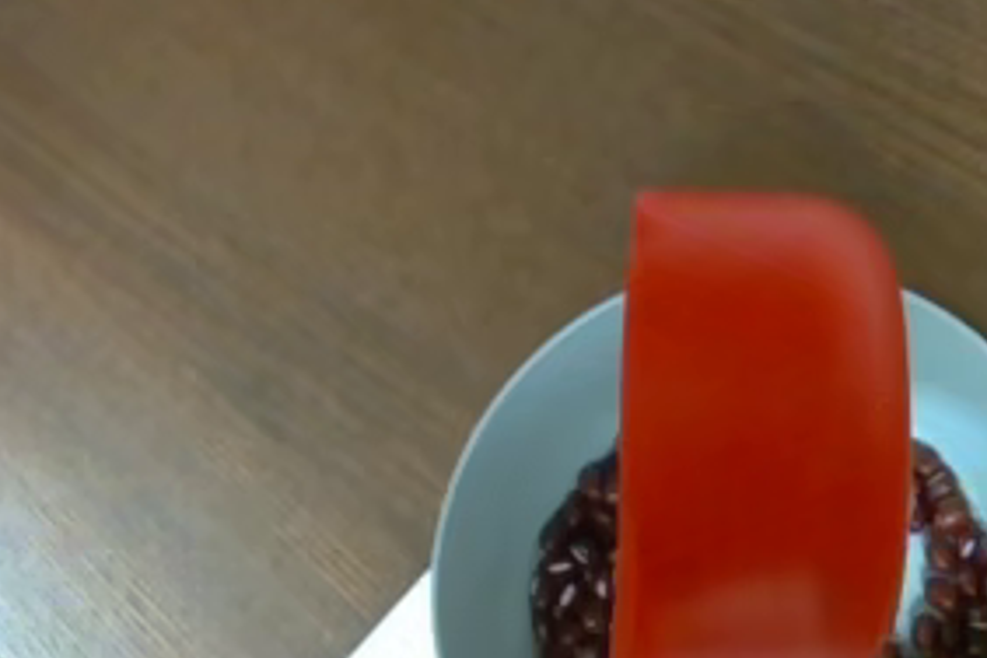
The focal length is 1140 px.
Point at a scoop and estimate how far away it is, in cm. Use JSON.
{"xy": [764, 337], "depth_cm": 10.7}
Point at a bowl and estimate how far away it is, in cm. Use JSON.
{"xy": [981, 418], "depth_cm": 21.4}
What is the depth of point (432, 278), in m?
0.339
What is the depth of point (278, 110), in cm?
37.3
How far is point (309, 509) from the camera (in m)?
0.323
